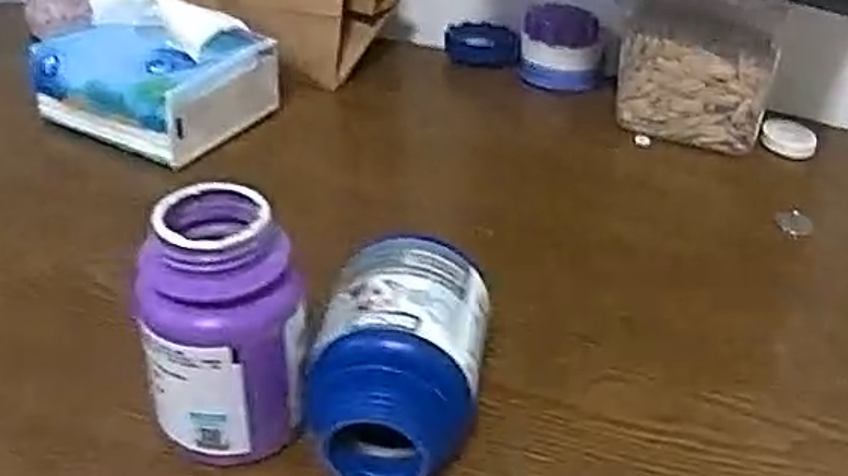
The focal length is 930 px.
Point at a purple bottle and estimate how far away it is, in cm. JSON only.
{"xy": [219, 295], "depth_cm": 31.6}
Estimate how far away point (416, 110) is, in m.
0.612
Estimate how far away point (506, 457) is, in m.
0.366
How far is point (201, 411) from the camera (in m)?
0.342
